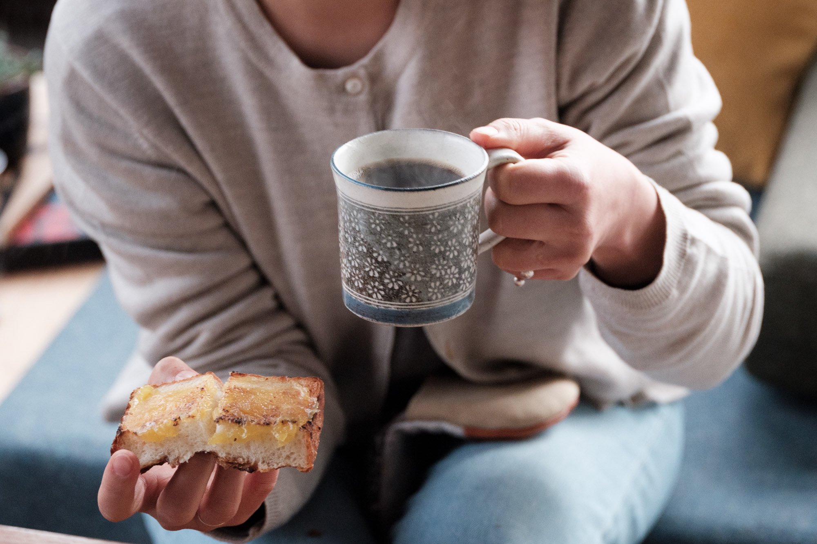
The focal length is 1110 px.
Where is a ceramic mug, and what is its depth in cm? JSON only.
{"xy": [412, 226], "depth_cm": 54.8}
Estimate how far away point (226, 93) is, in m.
0.761
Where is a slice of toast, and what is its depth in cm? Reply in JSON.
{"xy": [225, 421], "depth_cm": 56.5}
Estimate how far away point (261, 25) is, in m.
0.714
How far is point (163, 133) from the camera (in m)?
0.758
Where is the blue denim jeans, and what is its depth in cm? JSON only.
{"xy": [517, 488], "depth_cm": 77.1}
